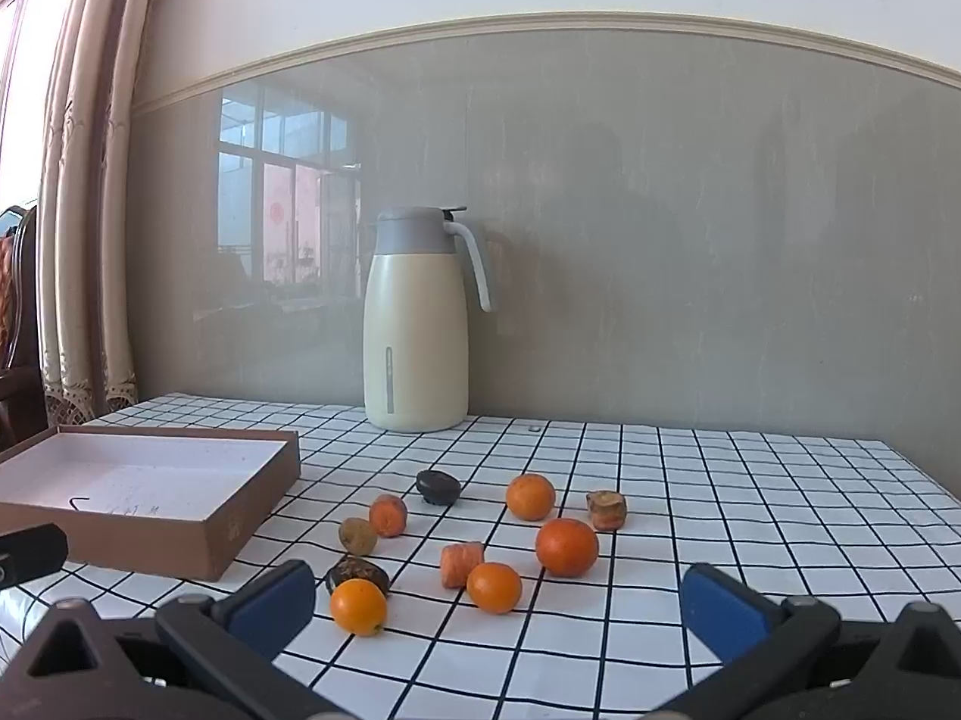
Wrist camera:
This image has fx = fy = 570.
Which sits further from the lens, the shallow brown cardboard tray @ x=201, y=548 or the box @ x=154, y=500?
the box

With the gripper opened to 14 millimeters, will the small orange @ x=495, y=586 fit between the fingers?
nope

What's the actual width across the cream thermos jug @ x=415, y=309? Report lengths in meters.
0.125 meters

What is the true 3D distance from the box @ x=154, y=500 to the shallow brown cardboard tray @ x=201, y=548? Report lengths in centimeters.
17.2 centimeters

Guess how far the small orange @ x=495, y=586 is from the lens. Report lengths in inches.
12.7 inches

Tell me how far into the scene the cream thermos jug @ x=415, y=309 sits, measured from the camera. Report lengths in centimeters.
64.2 centimeters

